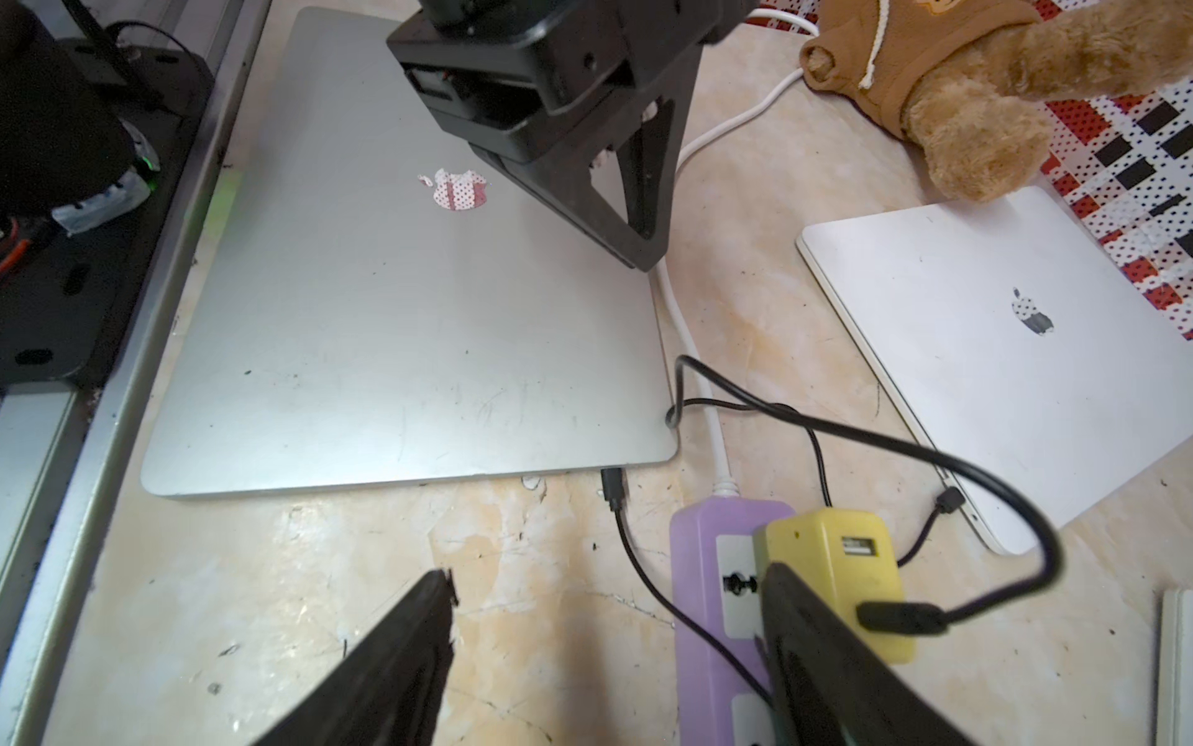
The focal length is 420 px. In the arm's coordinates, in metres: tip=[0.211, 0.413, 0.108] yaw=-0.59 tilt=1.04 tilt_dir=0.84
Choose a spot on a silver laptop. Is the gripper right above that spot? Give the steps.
Silver laptop: pixel (389, 335)
Going straight down, the gripper lands at: (550, 623)
Offset right in the picture ≈ -0.086 m
Offset up in the picture ≈ 0.109 m
Picture right, in the arm's axes = (cos(yaw), sin(yaw)) = (cos(-0.59), sin(-0.59)) = (0.831, -0.556)
Picture up, in the arm's axes = (-sin(yaw), cos(yaw)) = (0.556, 0.831)
Move = offset right × picture right + offset up × picture up = -0.086 × (0.831, -0.556) + 0.109 × (0.556, 0.831) = (-0.011, 0.138) m
New position = tip + move = (0.211, 0.413) + (-0.011, 0.138) = (0.200, 0.551) m
Length of the move = √((-0.011)² + 0.138²) = 0.138 m
Lined up (within 0.02 m)? 0.138 ≥ 0.02, so no
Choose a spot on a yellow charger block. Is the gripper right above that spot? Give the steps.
Yellow charger block: pixel (834, 569)
Going straight down, the gripper lands at: (550, 623)
Offset right in the picture ≈ 0.077 m
Offset up in the picture ≈ 0.012 m
Picture right, in the arm's axes = (cos(yaw), sin(yaw)) = (cos(-0.59), sin(-0.59)) = (0.831, -0.556)
Picture up, in the arm's axes = (-sin(yaw), cos(yaw)) = (0.556, 0.831)
Move = offset right × picture right + offset up × picture up = 0.077 × (0.831, -0.556) + 0.012 × (0.556, 0.831) = (0.071, -0.033) m
New position = tip + move = (0.211, 0.413) + (0.071, -0.033) = (0.282, 0.380) m
Length of the move = √(0.071² + (-0.033)²) = 0.078 m
Lined up (within 0.02 m)? 0.078 ≥ 0.02, so no
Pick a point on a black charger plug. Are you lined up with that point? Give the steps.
Black charger plug: pixel (614, 488)
Going straight down, the gripper lands at: (550, 623)
Offset right in the picture ≈ 0.024 m
Offset up in the picture ≈ 0.050 m
Picture right, in the arm's axes = (cos(yaw), sin(yaw)) = (cos(-0.59), sin(-0.59)) = (0.831, -0.556)
Picture up, in the arm's axes = (-sin(yaw), cos(yaw)) = (0.556, 0.831)
Move = offset right × picture right + offset up × picture up = 0.024 × (0.831, -0.556) + 0.050 × (0.556, 0.831) = (0.048, 0.028) m
New position = tip + move = (0.211, 0.413) + (0.048, 0.028) = (0.259, 0.441) m
Length of the move = √(0.048² + 0.028²) = 0.056 m
Lined up (within 0.02 m)? 0.056 ≥ 0.02, so no
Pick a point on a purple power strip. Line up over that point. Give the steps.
Purple power strip: pixel (710, 582)
Going straight down, the gripper lands at: (550, 623)
Offset right in the picture ≈ 0.058 m
Offset up in the picture ≈ 0.014 m
Picture right, in the arm's axes = (cos(yaw), sin(yaw)) = (cos(-0.59), sin(-0.59)) = (0.831, -0.556)
Picture up, in the arm's axes = (-sin(yaw), cos(yaw)) = (0.556, 0.831)
Move = offset right × picture right + offset up × picture up = 0.058 × (0.831, -0.556) + 0.014 × (0.556, 0.831) = (0.056, -0.021) m
New position = tip + move = (0.211, 0.413) + (0.056, -0.021) = (0.267, 0.392) m
Length of the move = √(0.056² + (-0.021)²) = 0.060 m
Lined up before moving (within 0.02 m)? 0.060 ≥ 0.02, so no
